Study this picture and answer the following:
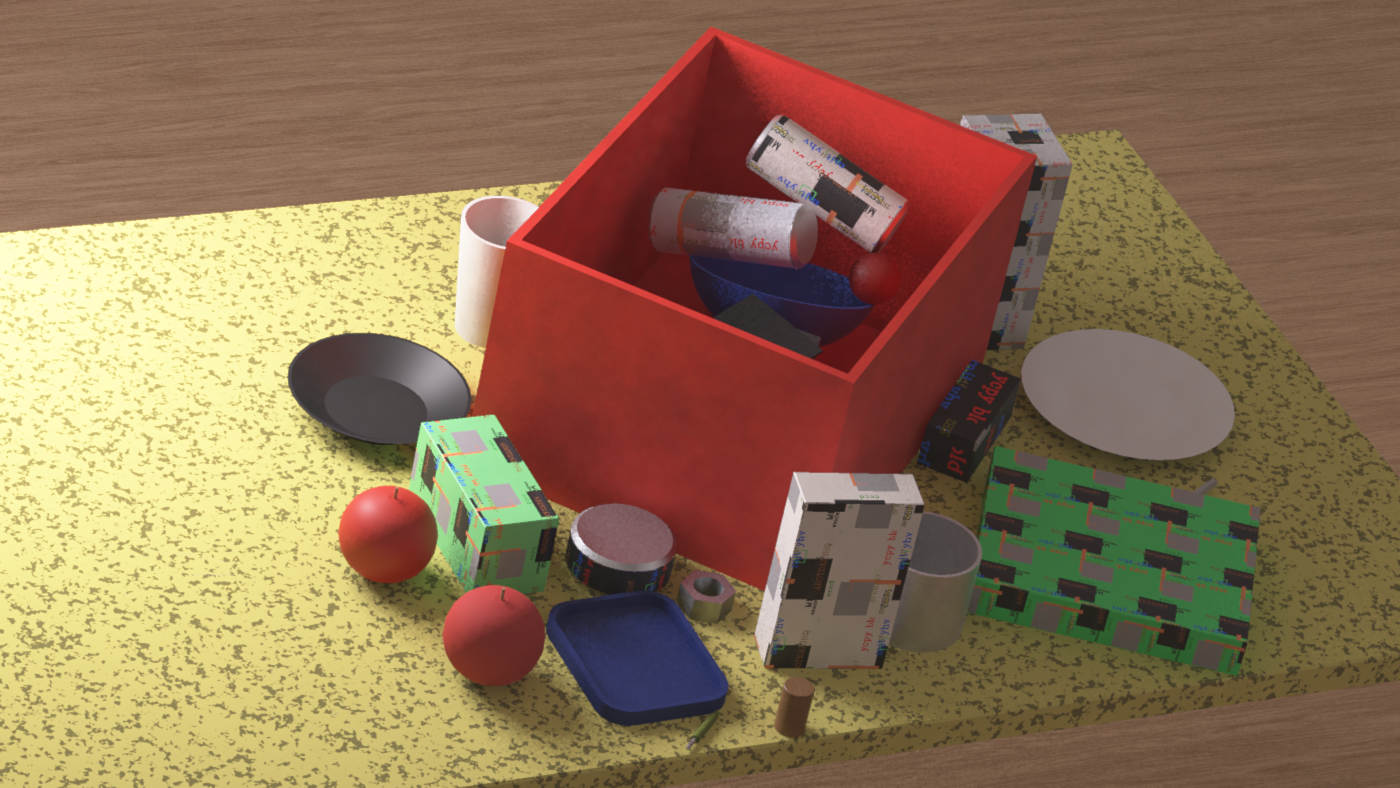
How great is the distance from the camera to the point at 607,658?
431.3cm

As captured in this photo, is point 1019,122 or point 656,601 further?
point 1019,122

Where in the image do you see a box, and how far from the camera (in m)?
(1116,560), 4.485 m

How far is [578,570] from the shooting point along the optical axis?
4381mm

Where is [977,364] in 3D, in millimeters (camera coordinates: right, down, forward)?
(232, -25, 4661)

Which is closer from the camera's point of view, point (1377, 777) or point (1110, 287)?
point (1110, 287)

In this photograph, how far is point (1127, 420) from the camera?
15.431 feet

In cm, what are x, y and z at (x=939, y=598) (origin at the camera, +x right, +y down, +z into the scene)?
(18.8, 16.0, 436.7)

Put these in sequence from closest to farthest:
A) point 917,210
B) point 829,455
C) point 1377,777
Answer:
point 829,455 < point 917,210 < point 1377,777

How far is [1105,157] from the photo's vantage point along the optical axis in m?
5.04

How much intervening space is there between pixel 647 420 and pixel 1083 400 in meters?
0.49

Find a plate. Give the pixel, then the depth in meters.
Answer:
(1128,394), 4.735 meters

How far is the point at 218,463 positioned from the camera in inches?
174.37

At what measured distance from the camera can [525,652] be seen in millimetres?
4229

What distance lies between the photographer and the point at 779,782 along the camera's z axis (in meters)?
5.33

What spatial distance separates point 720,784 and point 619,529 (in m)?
0.96

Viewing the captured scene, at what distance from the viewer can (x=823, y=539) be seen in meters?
4.28

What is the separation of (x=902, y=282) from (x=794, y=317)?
183 millimetres

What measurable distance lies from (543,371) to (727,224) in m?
0.25
